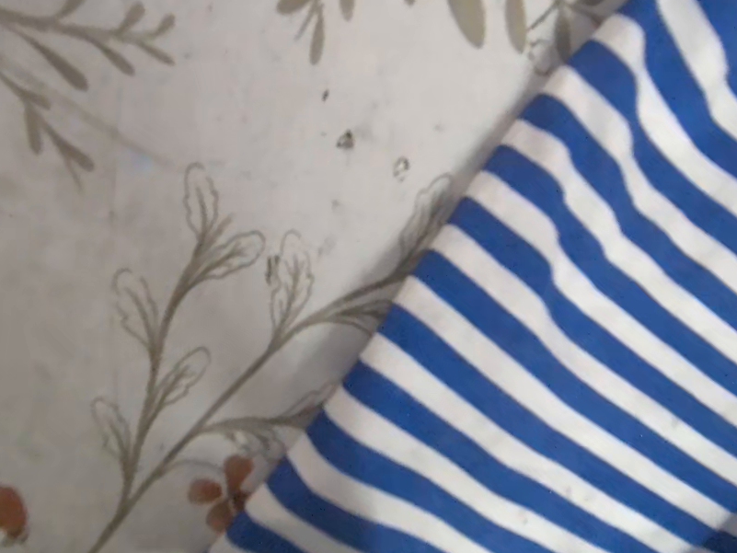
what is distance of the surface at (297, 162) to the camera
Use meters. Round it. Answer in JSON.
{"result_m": 0.09}
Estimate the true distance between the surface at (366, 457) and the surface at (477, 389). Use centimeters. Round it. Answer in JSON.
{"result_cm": 2}
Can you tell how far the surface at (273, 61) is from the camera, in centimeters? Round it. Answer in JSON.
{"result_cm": 8}
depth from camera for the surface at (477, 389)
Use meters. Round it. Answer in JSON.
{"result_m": 0.10}
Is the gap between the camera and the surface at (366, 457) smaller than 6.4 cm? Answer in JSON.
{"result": false}
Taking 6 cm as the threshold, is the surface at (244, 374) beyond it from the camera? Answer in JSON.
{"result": true}
